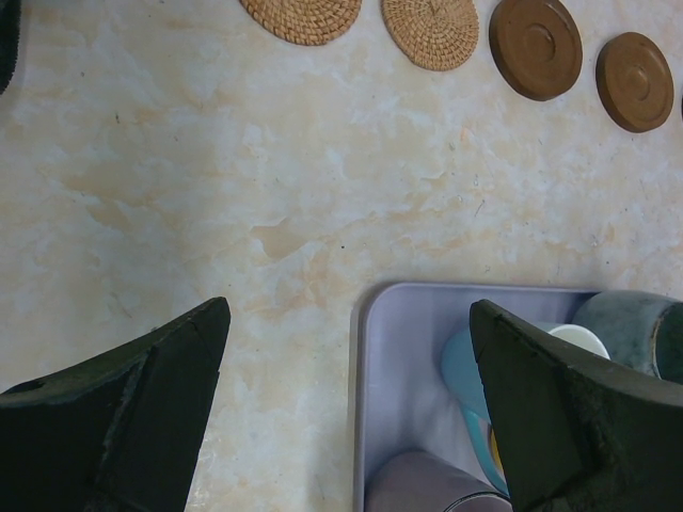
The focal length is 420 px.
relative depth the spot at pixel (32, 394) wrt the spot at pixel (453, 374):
-26 cm
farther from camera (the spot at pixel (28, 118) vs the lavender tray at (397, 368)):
the lavender tray at (397, 368)
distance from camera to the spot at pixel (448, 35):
37 cm
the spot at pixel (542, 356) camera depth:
9 cm
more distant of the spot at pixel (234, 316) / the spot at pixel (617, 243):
the spot at pixel (617, 243)
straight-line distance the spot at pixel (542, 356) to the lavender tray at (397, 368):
25 cm
